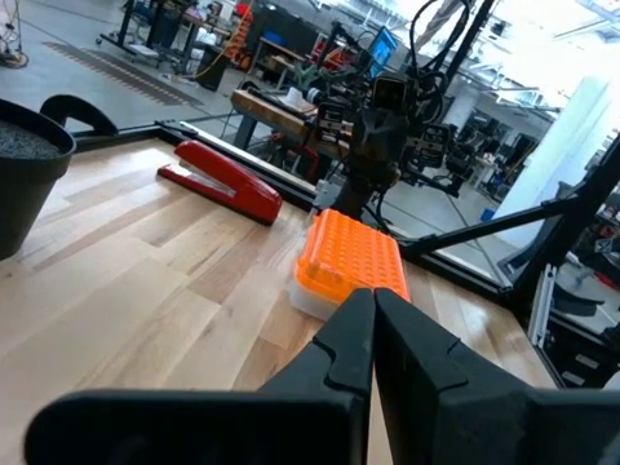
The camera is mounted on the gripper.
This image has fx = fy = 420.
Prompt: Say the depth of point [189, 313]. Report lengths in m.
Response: about 0.383 meters

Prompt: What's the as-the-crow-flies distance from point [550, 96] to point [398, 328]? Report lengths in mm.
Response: about 5827 millimeters

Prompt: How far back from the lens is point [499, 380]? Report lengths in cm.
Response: about 5.9 centimeters

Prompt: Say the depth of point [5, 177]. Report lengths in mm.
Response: about 295 millimeters

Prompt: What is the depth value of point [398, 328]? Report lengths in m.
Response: about 0.079 meters

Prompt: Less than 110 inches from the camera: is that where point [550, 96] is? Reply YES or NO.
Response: NO

